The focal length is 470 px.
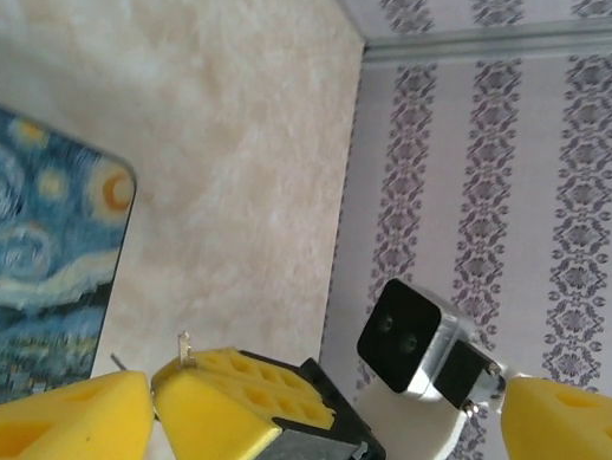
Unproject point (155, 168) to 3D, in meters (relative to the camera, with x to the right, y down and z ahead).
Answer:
(-0.120, -0.049, 0.376)

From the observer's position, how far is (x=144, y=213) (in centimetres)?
37.0

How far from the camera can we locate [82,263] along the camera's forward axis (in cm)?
23.8

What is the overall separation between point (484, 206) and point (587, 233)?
0.477ft

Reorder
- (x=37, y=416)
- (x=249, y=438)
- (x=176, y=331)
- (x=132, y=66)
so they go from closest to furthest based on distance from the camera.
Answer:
(x=37, y=416), (x=249, y=438), (x=132, y=66), (x=176, y=331)

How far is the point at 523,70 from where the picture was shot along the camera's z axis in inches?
27.85

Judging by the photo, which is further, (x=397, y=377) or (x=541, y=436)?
(x=397, y=377)

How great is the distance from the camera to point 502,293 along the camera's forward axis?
67.0 cm

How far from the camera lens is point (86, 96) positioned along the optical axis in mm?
316

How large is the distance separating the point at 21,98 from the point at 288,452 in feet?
0.837

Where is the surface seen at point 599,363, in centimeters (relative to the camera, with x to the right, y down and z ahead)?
(39.3, 17.9, 60.2)

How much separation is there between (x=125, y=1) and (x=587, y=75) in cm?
64.1

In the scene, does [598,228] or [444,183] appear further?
[444,183]

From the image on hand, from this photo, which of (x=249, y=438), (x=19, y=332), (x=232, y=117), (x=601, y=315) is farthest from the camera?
(x=601, y=315)

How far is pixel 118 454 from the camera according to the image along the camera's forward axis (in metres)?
0.082

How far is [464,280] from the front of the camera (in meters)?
0.696

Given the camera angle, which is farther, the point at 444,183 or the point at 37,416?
the point at 444,183

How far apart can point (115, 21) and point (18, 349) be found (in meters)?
0.233

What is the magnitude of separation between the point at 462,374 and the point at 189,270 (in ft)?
0.966

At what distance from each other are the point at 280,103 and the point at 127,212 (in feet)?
1.037

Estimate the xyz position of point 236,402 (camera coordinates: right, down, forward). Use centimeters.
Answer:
(-2.2, 5.4, 14.8)

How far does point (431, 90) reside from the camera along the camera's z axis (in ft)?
2.525

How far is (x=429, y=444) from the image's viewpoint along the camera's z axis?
0.186 m
